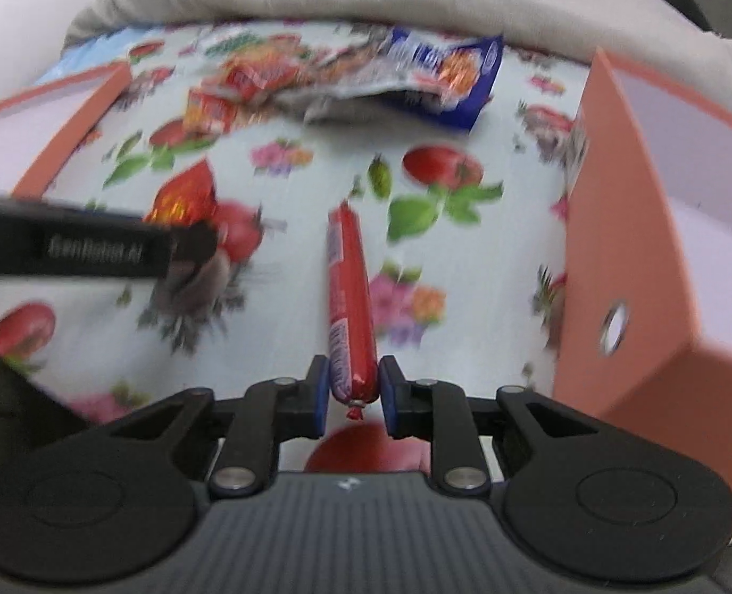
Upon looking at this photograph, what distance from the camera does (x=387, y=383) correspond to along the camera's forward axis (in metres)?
0.114

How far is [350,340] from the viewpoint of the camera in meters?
0.144

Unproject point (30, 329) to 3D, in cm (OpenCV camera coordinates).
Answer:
(-23.7, 2.9, 20.4)

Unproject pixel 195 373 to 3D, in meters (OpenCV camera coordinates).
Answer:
(-0.094, 0.044, 0.203)

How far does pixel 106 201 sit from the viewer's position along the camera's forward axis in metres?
0.276

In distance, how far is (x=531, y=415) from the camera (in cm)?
7.9

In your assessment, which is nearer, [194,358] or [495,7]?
[194,358]

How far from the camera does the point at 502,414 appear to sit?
0.287 ft

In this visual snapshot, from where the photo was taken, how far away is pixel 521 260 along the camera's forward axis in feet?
0.836

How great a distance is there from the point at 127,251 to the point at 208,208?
9.9cm

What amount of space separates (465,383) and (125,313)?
0.211 meters

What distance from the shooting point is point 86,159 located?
12.38 inches

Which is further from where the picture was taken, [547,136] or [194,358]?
[547,136]

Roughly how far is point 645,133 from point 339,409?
35.7cm

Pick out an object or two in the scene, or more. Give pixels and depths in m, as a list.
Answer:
- tall orange box (632, 239): 0.142 m
- red sausage stick (348, 282): 0.168 m

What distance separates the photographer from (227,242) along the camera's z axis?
254 millimetres

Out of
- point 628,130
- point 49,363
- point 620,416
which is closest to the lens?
point 620,416

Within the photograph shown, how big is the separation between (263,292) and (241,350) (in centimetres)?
4.0
